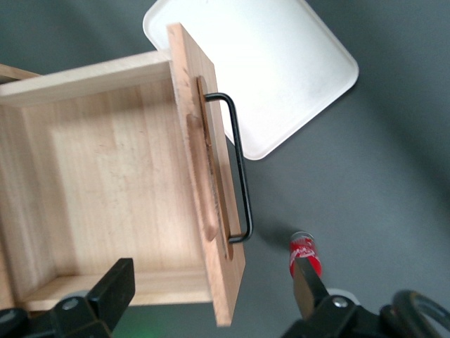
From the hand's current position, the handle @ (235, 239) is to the right.
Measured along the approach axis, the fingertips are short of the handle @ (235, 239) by 15 cm.
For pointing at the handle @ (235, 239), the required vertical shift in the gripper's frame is down.
